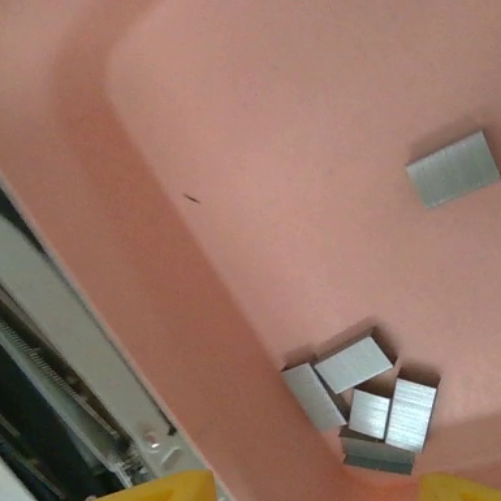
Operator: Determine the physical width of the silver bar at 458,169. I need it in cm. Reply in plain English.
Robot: The breadth of the silver bar at 458,169 is about 1.2 cm.
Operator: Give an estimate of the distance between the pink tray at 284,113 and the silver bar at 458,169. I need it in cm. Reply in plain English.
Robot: distance from the pink tray at 284,113 to the silver bar at 458,169 is roughly 4.9 cm
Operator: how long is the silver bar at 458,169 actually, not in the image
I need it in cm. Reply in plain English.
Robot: End to end, the silver bar at 458,169 spans about 1.9 cm.
